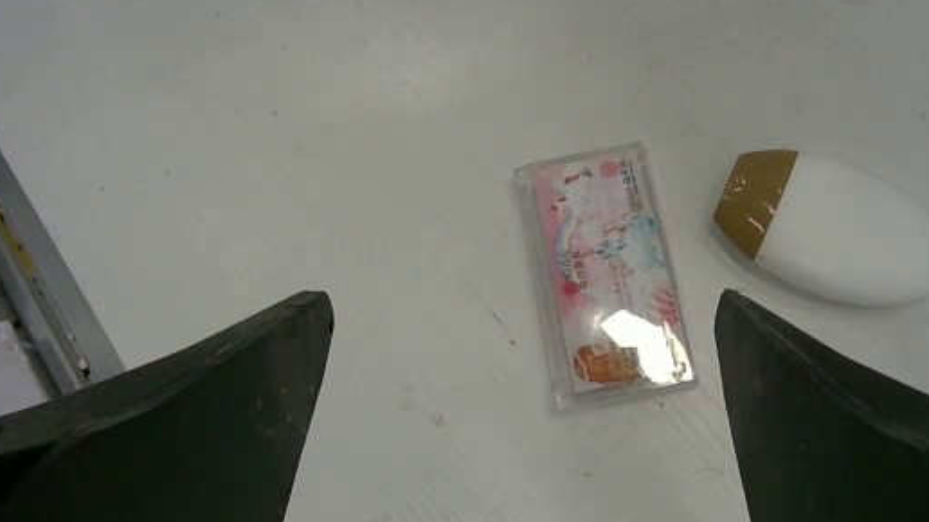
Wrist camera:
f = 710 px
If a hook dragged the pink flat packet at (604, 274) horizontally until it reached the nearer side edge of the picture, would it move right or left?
right
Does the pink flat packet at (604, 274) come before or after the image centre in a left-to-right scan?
after
